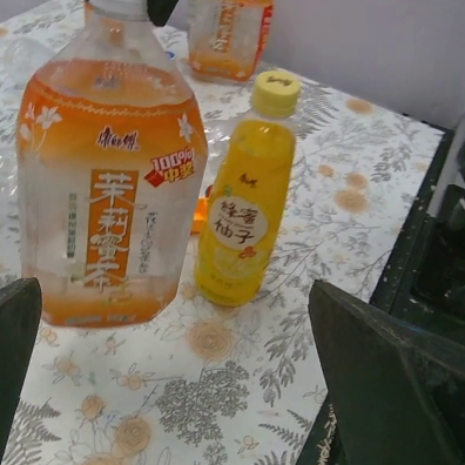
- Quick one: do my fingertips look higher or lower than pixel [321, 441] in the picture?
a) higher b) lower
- a
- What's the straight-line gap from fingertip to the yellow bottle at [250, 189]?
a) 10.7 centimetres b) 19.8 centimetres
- b
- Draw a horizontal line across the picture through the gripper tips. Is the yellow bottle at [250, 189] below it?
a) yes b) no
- b
